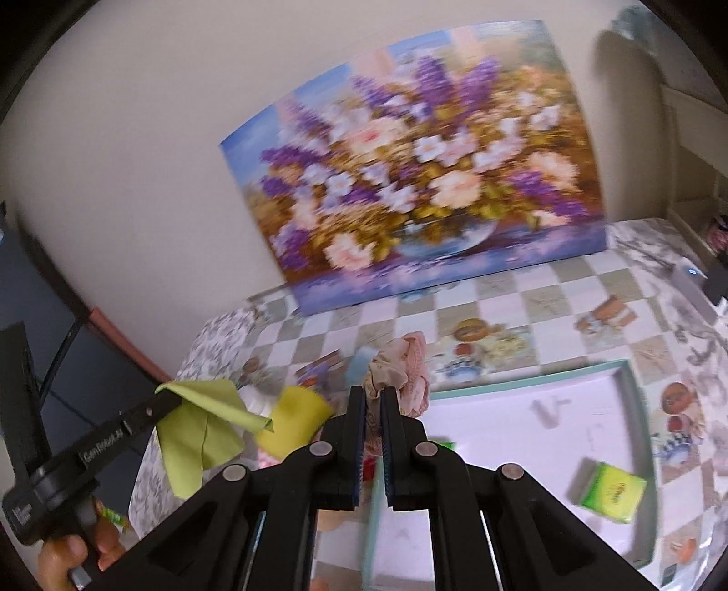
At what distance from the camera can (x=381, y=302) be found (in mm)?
485

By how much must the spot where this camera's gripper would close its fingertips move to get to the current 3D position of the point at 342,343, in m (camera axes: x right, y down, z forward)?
(-0.045, 0.002, 0.335)

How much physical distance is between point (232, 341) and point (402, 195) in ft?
1.728

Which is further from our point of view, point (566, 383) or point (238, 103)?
point (238, 103)

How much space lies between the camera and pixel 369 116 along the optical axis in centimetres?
32.6

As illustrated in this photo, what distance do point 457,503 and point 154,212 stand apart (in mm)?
847

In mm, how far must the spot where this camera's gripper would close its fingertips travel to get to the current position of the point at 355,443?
49

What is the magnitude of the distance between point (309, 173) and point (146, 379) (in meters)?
1.592

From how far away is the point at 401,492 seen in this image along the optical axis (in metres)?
0.062

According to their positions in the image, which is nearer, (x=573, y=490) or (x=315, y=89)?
(x=573, y=490)

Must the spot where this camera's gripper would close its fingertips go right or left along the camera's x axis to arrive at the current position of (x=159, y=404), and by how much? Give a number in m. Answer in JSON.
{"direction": "left", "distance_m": 0.156}

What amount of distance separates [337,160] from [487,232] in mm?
251

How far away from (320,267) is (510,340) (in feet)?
1.105

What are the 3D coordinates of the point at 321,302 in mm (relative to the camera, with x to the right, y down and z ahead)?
(-91, -34, 532)

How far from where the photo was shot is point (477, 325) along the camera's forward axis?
1.200 ft

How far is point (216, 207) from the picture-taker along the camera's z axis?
530 mm

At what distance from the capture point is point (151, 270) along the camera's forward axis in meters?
0.716

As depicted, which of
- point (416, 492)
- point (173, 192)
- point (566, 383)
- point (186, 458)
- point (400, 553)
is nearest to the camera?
point (416, 492)

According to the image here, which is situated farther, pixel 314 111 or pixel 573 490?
pixel 314 111

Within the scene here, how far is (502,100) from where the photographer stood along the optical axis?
0.863 feet

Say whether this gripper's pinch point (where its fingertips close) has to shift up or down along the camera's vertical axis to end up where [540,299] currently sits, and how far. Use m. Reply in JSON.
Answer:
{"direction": "up", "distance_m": 0.065}

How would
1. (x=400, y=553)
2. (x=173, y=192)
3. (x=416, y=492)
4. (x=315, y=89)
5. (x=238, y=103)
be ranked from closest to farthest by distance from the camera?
1. (x=416, y=492)
2. (x=400, y=553)
3. (x=315, y=89)
4. (x=238, y=103)
5. (x=173, y=192)

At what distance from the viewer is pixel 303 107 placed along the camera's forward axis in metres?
0.333

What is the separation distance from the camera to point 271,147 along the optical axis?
381mm

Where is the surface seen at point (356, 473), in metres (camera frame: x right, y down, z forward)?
(-0.003, 0.042, 0.068)

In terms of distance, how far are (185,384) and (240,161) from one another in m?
0.407

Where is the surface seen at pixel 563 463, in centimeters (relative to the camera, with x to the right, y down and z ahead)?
(19.5, 14.5, 20.3)
